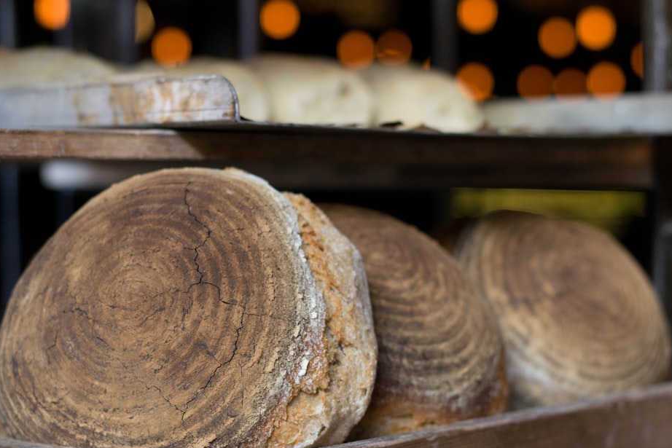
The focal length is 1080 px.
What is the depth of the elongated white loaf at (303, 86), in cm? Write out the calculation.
Opposite edges: (247, 62), (374, 121)
Real span ≈ 30.6 cm
Apparent span = sqrt((374 - 247)^2 + (121 - 62)^2) = 140 px
Depth = focal length * real span / apparent span = 1080 * 30.6 / 140 = 236.1 cm
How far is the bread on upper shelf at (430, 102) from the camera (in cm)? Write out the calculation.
Opposite edges: (361, 70), (484, 122)
Real span ≈ 31.2 cm
Apparent span = sqrt((484 - 361)^2 + (122 - 70)^2) = 134 px
Depth = focal length * real span / apparent span = 1080 * 31.2 / 134 = 251.5 cm
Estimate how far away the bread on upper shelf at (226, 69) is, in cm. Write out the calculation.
Opposite edges: (132, 68), (270, 115)
Real span ≈ 29.5 cm
Apparent span = sqrt((270 - 132)^2 + (115 - 68)^2) = 146 px
Depth = focal length * real span / apparent span = 1080 * 29.5 / 146 = 218.2 cm
